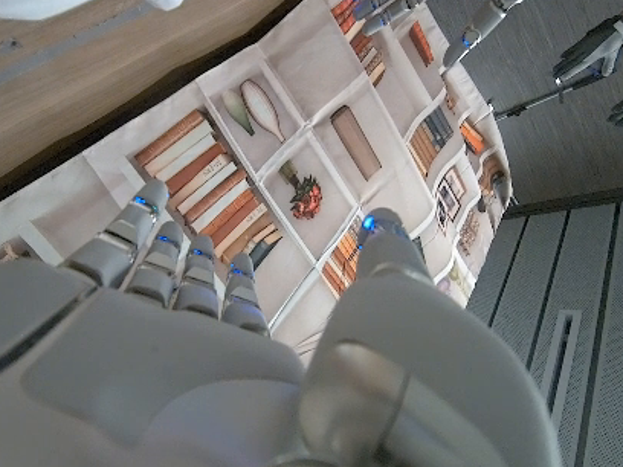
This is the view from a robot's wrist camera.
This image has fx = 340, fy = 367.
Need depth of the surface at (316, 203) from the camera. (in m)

about 0.70 meters

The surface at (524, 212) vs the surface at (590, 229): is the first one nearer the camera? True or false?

false

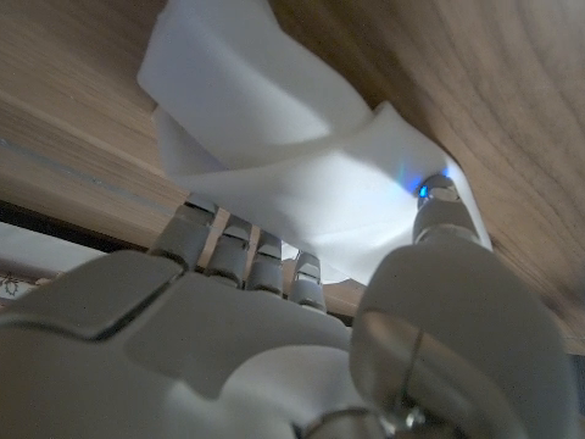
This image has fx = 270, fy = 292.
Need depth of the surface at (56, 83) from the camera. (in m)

about 0.16 meters

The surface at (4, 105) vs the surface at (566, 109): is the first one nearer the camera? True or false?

false

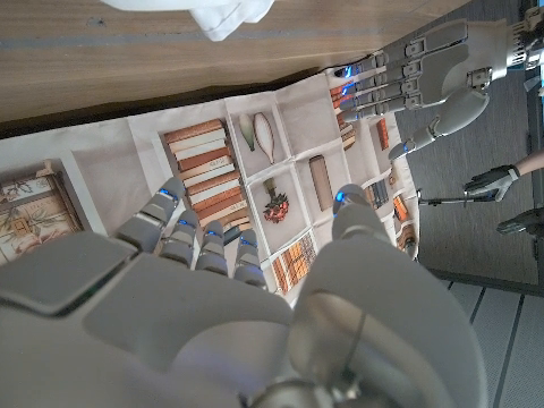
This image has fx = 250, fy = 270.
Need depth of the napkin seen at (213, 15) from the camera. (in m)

about 0.20 meters

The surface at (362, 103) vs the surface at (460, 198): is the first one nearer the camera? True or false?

true

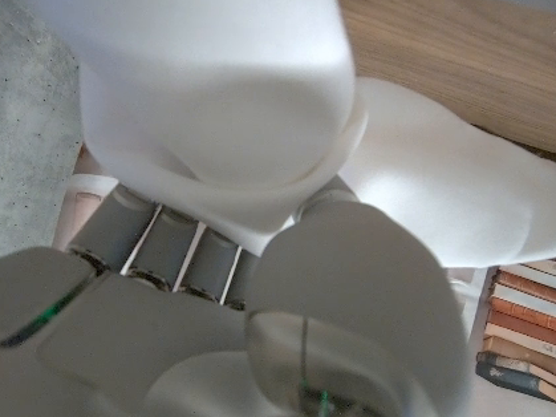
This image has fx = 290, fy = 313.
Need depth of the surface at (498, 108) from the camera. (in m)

about 0.42 meters

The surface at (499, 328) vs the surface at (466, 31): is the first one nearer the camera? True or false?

false

